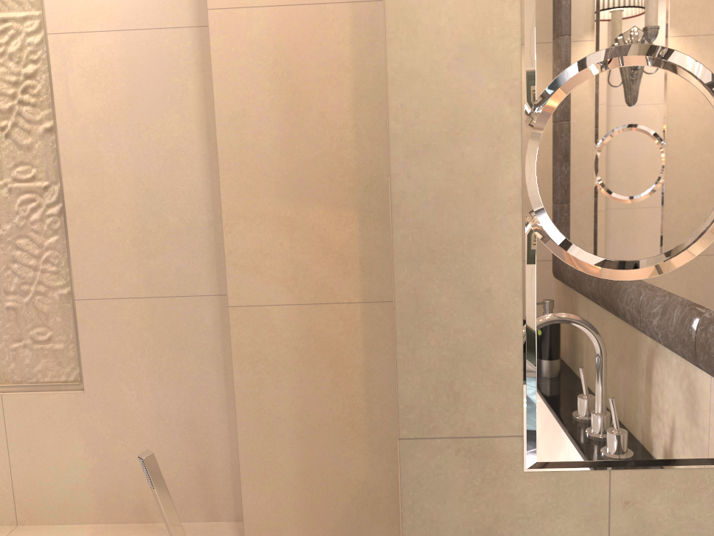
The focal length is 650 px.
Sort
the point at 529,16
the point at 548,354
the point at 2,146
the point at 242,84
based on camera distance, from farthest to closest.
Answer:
the point at 2,146, the point at 242,84, the point at 548,354, the point at 529,16

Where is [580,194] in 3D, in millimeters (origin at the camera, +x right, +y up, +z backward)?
(224, 74, -653)

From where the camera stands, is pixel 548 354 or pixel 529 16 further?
pixel 548 354

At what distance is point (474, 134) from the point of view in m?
0.65

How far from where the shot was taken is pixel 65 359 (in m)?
1.69

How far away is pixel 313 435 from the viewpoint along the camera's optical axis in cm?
151

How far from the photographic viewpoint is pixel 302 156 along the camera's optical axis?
1.42 metres

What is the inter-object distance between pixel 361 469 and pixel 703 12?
46.7 inches

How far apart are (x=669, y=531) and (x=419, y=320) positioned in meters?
0.36

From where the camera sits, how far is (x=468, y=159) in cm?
66

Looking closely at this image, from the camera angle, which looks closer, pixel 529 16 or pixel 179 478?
pixel 529 16

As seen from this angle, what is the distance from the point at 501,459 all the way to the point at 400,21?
0.47m

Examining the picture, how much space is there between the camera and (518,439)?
0.70 meters

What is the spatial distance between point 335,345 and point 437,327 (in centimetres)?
81

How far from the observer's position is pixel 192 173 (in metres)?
1.58

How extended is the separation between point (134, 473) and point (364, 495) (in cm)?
62

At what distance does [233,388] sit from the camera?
1.66 meters

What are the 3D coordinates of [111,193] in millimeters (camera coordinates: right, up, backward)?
(-600, 183, -1601)

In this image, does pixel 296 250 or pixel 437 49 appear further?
pixel 296 250

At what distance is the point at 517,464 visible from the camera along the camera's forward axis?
0.70 metres

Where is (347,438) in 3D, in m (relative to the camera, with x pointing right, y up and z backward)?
(-0.02, -0.39, -1.51)

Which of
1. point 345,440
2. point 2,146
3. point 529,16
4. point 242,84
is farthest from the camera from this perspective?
point 2,146

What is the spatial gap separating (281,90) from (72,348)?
0.87 m
